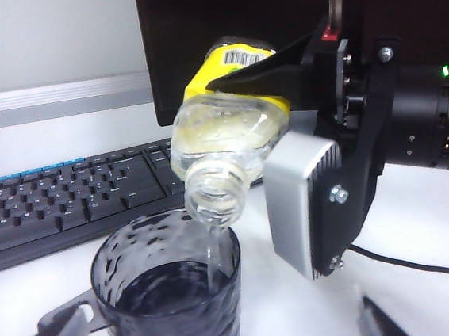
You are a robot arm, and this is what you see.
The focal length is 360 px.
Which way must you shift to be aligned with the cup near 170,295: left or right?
Left
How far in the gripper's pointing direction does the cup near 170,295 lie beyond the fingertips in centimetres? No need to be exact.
10 cm
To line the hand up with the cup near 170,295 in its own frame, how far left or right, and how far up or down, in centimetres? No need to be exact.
5 cm left; 11 cm down
